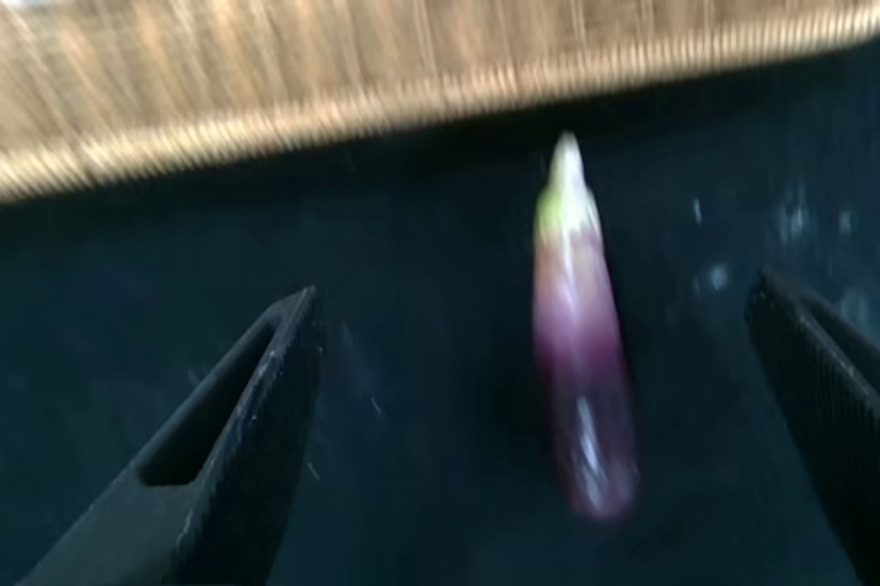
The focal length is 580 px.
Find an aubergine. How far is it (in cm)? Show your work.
Location: (581, 357)
Endpoints: (535, 337), (618, 321)
Size in pixels = sqrt((618 - 535)**2 + (337 - 321)**2) = 85 px
True size ~ 3.6 cm
Distance from the camera = focal length * true size / size in pixels = 580 * 3.6 / 85 = 24.6 cm
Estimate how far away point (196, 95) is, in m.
0.217
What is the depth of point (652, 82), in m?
0.246
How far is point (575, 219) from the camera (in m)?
0.238
